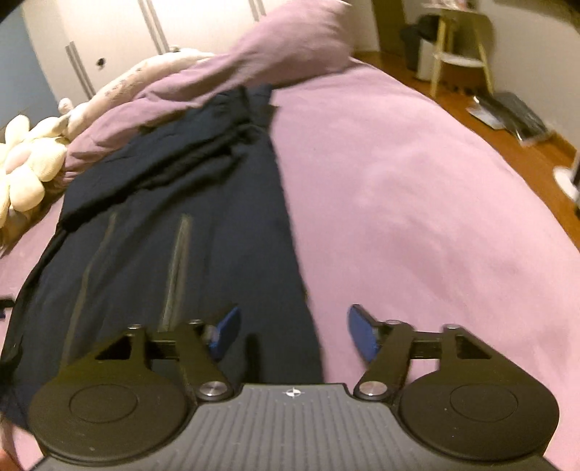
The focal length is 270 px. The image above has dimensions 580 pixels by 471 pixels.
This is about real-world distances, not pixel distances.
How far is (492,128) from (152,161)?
172.3cm

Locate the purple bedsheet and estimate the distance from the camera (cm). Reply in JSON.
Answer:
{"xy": [417, 203], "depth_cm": 23.4}

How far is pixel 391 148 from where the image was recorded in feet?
1.016

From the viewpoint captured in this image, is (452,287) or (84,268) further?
(84,268)

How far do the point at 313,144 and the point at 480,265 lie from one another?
273mm

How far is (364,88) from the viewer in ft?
1.566

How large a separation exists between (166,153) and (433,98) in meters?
1.905

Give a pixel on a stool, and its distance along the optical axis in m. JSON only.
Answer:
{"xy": [460, 46], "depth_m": 1.379}

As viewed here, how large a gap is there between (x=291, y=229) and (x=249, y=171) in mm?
118

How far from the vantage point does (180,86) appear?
23.50 inches

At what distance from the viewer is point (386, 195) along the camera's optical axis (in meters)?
0.252

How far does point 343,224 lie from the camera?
0.243 m

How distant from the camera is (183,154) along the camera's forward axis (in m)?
0.377

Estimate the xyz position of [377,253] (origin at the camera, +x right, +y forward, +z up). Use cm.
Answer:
(6.8, 21.0, -0.6)

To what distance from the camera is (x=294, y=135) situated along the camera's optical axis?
15.69 inches

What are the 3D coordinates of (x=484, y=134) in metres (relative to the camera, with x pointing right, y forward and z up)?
(1.082, 1.153, 0.629)

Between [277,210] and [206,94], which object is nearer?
[277,210]

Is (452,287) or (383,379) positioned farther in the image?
(452,287)

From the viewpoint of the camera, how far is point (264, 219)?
0.833 ft
